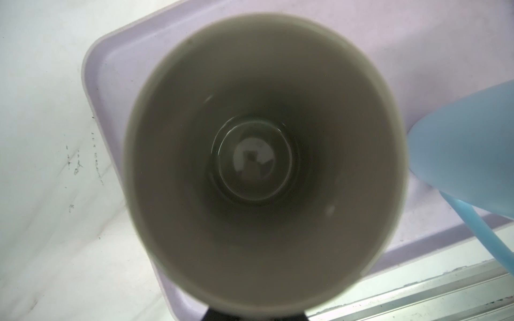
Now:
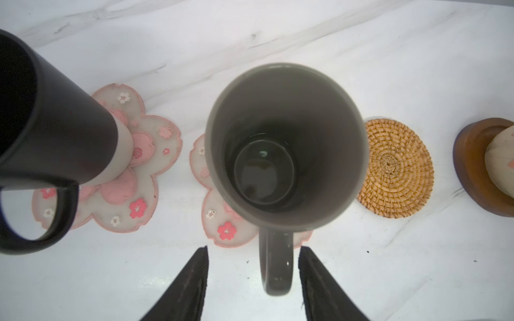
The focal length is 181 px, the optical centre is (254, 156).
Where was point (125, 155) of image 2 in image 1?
out of view
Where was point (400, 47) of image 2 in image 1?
out of view
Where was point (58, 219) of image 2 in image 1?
out of view
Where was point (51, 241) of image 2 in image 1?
out of view
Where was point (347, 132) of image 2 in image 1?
moved
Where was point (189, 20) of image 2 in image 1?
out of view
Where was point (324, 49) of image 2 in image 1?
out of view
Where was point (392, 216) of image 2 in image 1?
out of view
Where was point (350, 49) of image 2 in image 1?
out of view
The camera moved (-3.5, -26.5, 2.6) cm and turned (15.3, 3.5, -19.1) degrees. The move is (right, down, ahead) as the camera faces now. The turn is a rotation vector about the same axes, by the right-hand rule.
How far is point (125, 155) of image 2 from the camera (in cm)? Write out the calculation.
Match in image 1: out of view, so can't triangulate
Depth by eye ≈ 18.0 cm
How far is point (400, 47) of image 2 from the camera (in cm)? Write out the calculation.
Match in image 1: out of view, so can't triangulate
Depth by eye ≈ 23.9 cm
